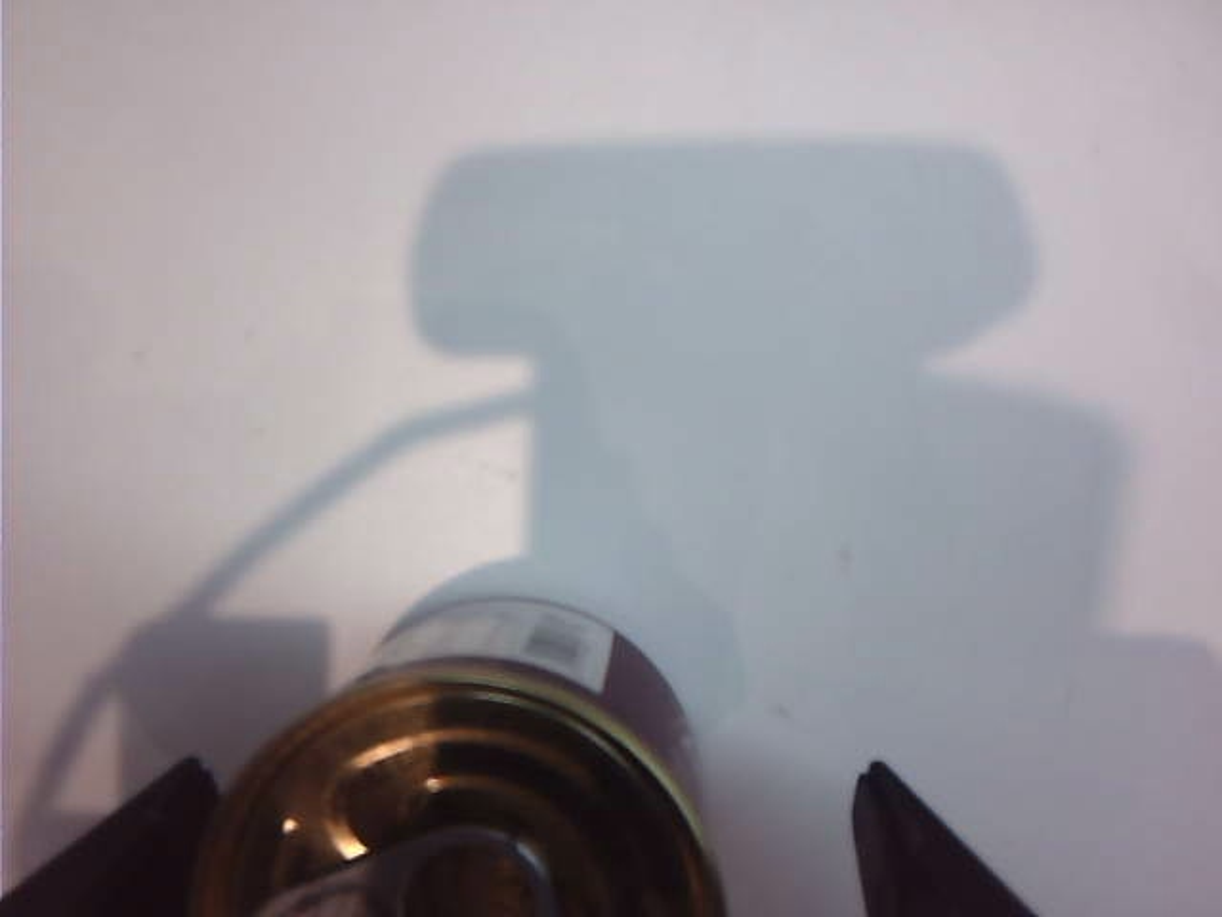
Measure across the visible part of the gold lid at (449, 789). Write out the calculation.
True size ≈ 4.9 cm
Opposite edges: (231, 789), (680, 789)
Size in the image = 680 - 231 = 449 px
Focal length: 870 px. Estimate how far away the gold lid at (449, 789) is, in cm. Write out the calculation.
Depth = focal length * true size / size in the image = 870 * 4.9 / 449 = 9.5 cm
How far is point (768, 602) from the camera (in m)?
0.13
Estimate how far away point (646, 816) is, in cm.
9.3
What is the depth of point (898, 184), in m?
0.12
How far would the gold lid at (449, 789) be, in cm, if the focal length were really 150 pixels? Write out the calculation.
Depth = focal length * true size / size in the image = 150 * 4.9 / 449 = 1.6 cm
